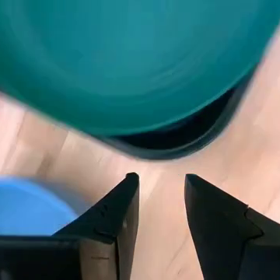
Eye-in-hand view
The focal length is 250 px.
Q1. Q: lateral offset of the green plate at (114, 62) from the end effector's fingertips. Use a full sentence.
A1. The lateral move that lines the hand up with the green plate at (114, 62) is 2.4 centimeters to the left.

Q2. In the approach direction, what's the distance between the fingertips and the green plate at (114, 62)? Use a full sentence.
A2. Along where the gripper points, the separation between its tips and the green plate at (114, 62) is 11.7 centimeters.

